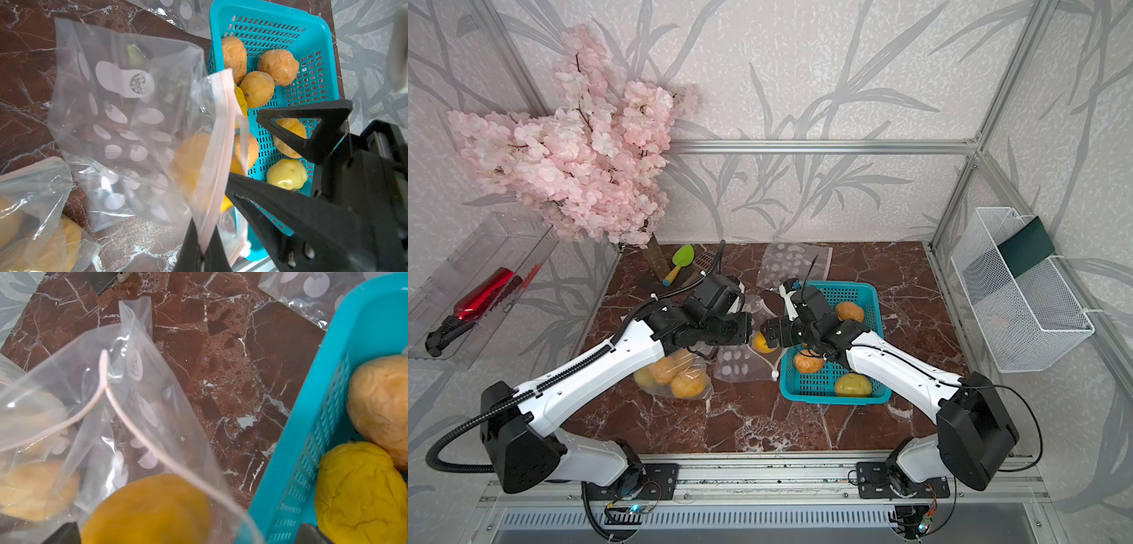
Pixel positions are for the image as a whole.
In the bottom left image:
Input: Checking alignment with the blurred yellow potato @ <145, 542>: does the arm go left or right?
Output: left
